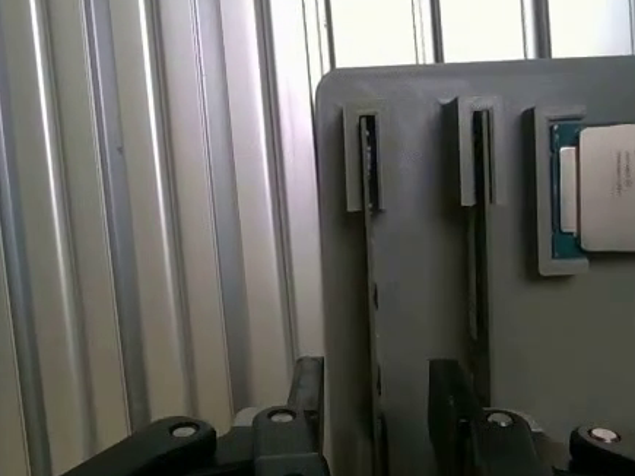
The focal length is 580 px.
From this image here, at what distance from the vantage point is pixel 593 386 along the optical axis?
0.687ft

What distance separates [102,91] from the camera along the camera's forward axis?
0.215 metres

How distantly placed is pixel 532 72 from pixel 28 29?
0.186 metres

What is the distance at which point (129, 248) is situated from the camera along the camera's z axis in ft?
0.718

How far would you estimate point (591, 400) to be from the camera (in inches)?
8.26

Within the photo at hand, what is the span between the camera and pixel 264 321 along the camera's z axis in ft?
0.716

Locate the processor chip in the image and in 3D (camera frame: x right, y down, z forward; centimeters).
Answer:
[628,187], at (10.4, -1.7, 18.8)

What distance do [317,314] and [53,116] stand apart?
0.408ft

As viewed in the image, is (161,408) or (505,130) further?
(161,408)

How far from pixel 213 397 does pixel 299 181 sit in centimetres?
8.8

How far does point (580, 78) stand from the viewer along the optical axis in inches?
7.86

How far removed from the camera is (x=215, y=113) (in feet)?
0.704

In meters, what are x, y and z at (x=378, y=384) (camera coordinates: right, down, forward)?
(0.022, 0.052, 0.205)

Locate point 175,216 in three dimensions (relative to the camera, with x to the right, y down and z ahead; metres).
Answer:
(-0.053, -0.008, 0.217)

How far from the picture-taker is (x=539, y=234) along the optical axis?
195 millimetres

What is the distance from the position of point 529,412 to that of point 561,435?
0.60 inches
